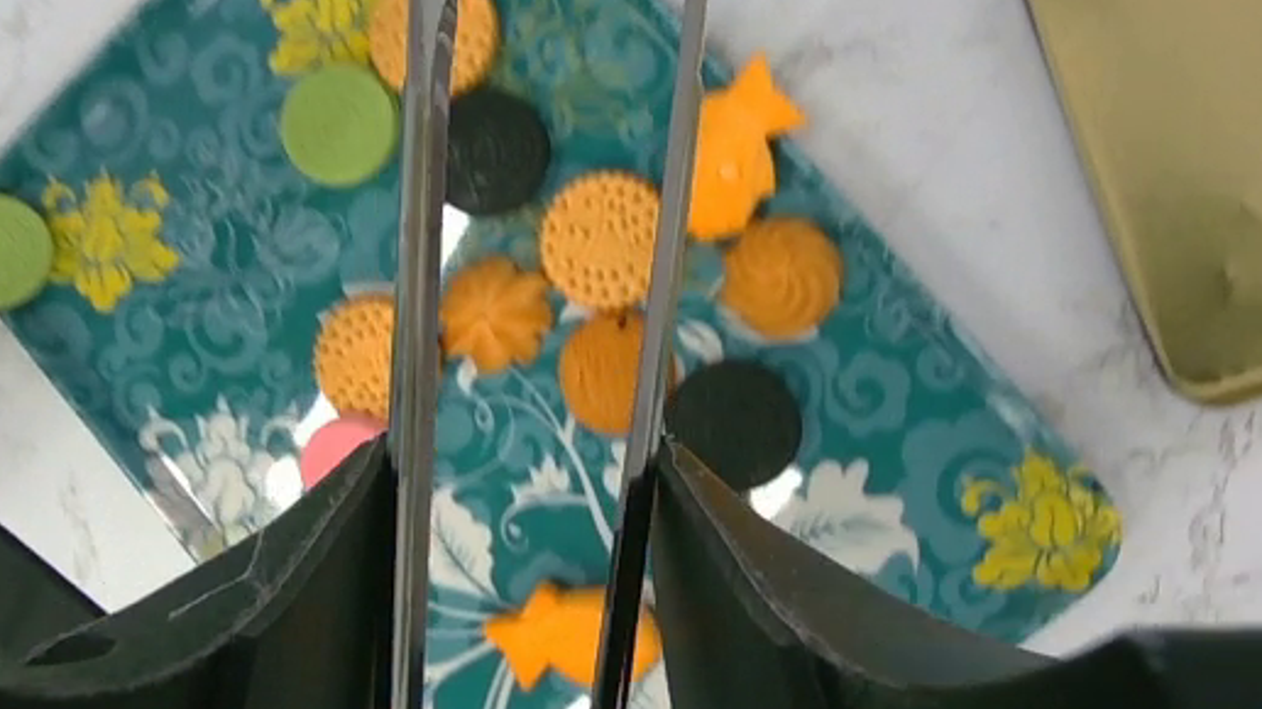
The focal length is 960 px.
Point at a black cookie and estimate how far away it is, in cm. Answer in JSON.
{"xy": [734, 414], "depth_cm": 32.6}
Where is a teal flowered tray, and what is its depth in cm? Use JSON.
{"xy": [201, 267], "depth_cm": 37.0}
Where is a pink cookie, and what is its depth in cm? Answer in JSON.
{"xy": [326, 438], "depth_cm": 35.0}
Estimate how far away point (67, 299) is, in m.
0.382
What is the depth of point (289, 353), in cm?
36.6
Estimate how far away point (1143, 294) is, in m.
0.309
